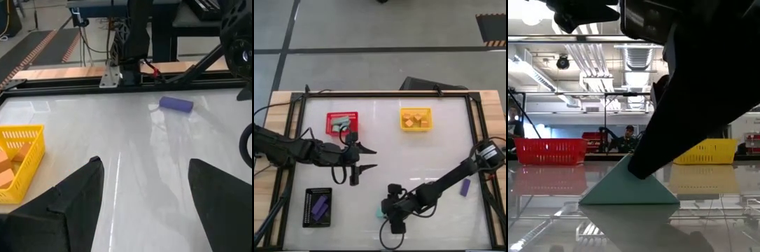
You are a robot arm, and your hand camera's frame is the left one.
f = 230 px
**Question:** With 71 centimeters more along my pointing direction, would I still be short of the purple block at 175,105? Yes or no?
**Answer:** no

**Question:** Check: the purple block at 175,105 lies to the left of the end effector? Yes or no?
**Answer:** no

